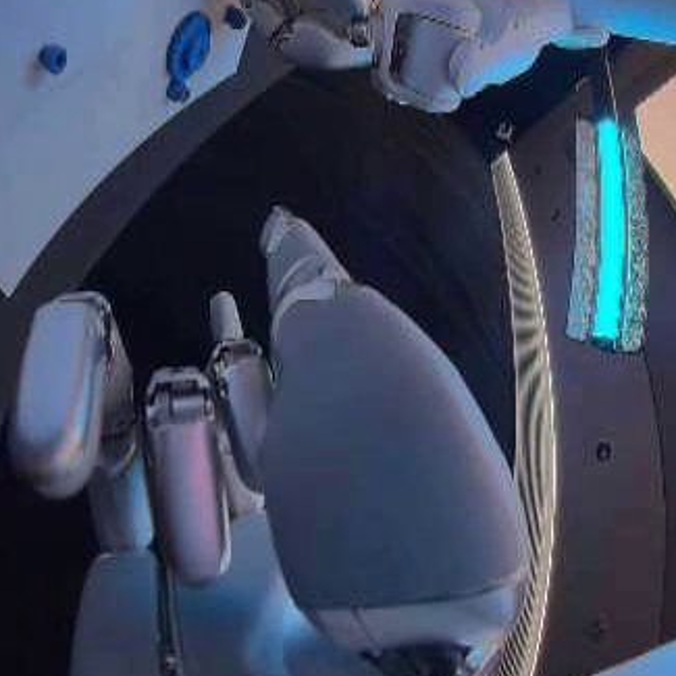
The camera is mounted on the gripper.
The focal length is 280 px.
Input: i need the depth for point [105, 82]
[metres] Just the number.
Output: 0.133
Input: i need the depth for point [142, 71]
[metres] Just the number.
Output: 0.167
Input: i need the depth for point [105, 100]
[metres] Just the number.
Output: 0.145
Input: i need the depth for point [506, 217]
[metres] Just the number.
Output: 2.099
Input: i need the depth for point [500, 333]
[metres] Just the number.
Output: 1.541
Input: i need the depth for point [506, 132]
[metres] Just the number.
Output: 2.474
